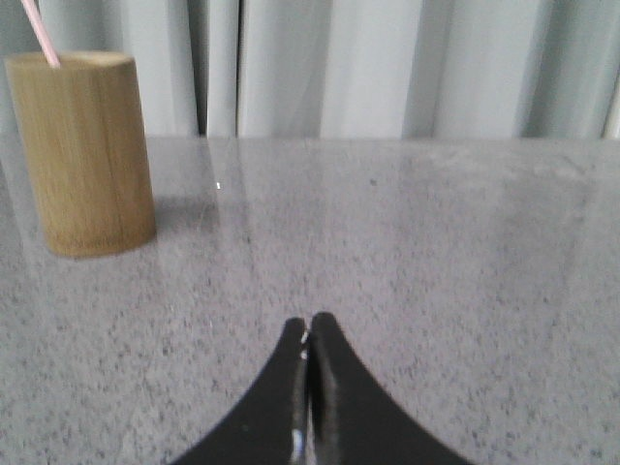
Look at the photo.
Query: So how far away from us is point (602, 27) in this picture, in inches? Roughly is fine. Just the number.
Result: 26
Query: What distance is point (525, 57) from the camera at, in inches? Roughly is fine. Just the number.
Result: 26
Query: depth from camera for point (565, 295)
I need it in inches. Roughly is fine. Just the number.
Result: 12
Query: Point (563, 439) and point (604, 352): which of them is farther from the lens?
Result: point (604, 352)
Query: how far is it point (565, 295) to point (563, 439)
I need it in inches. Roughly is fine. Just the number.
Result: 5
Query: Looking at this photo, what's the depth of point (31, 326), in inches? Roughly is fine. Just the number.
Result: 10
Query: In this picture, how far from the camera is point (294, 292), in inches? Roughly is fine. Just the number.
Result: 12
